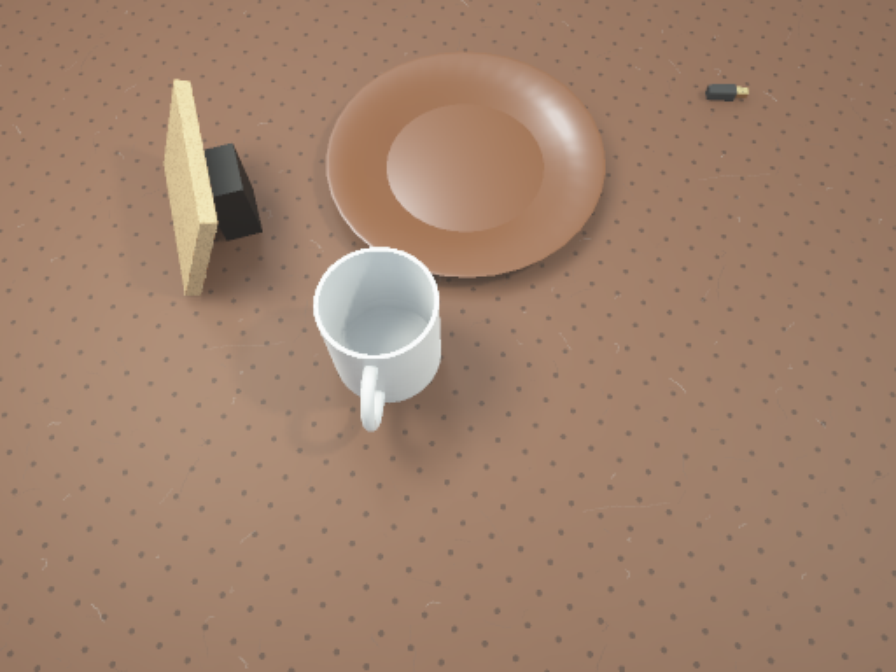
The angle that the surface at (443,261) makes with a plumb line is 76°.
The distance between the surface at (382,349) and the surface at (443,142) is 218 mm.
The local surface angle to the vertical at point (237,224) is 0°.
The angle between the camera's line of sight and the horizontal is 66°.
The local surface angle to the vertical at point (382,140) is 73°.
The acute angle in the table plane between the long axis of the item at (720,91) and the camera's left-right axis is 2°.
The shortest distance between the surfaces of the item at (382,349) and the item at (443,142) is 28 mm.
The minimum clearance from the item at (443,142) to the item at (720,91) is 124 mm.
